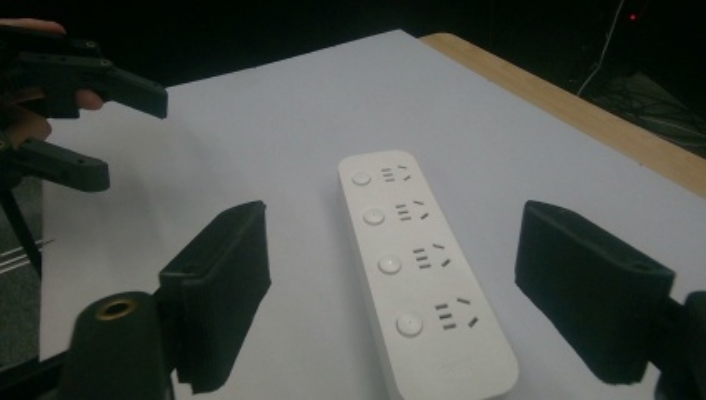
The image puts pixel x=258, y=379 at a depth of 22cm.
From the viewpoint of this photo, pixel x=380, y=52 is 53cm away.
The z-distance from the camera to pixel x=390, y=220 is 26cm.
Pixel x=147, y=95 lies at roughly 26cm from the camera.
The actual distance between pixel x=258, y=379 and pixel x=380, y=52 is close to 46cm.
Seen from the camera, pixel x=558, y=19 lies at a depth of 150cm.
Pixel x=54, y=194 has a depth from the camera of 33cm.
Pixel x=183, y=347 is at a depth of 7cm.
